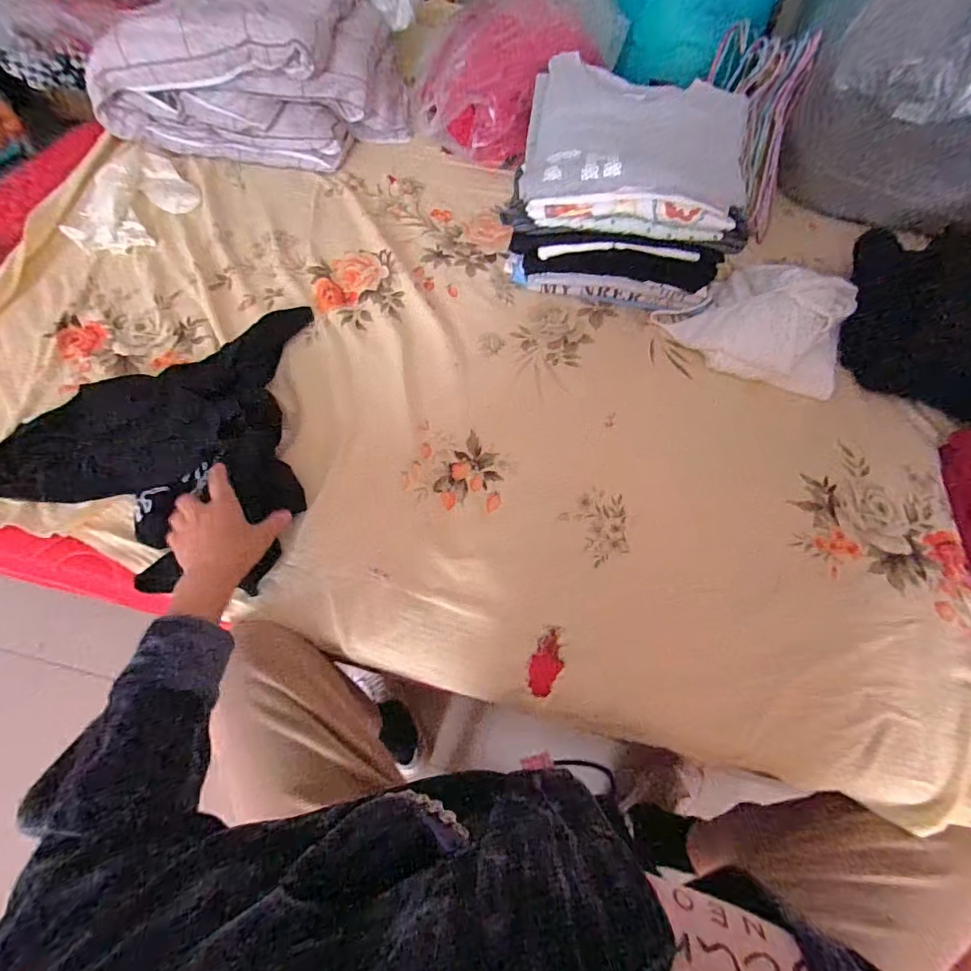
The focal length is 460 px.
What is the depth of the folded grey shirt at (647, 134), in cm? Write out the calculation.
Edges: (527, 132), (746, 132)
Physical size ≈ 30.2 cm
Size in pixels = 746 − 527 = 219 px
Distance = focal length × physical size / size in pixels = 460 × 30.2 / 219 = 63.4 cm
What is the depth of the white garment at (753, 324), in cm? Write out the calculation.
Edges: (652, 317), (837, 366)
Physical size ≈ 28.4 cm
Size in pixels = √((837 − 652)² + (366 − 317)²) = 191 px
Distance = focal length × physical size / size in pixels = 460 × 28.4 / 191 = 68.4 cm
